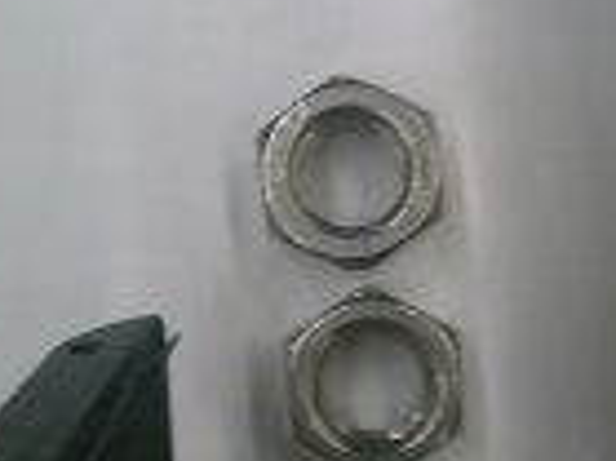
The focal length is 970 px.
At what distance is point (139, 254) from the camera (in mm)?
126

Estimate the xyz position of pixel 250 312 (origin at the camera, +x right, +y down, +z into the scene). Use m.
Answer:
(-0.007, 0.011, 0.124)

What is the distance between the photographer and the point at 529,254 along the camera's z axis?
12.2cm

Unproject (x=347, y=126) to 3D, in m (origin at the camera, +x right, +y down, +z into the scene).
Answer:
(0.005, -0.013, 0.124)

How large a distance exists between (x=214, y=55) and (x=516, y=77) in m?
0.038

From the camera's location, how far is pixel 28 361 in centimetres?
12.6

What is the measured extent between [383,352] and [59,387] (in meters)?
0.050

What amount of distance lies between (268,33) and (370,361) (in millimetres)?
44

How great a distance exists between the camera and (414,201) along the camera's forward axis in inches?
4.55

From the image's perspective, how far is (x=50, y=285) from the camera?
0.414ft

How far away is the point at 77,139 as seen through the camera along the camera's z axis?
0.417ft

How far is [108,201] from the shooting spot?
0.126 m

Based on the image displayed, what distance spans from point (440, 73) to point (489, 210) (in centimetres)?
1.9

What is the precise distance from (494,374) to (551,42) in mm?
43

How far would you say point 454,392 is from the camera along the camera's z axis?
0.120 meters

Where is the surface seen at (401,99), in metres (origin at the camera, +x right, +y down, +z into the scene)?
(0.011, -0.015, 0.117)

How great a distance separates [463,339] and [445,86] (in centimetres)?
3.2

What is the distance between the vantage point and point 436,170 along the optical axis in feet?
0.381
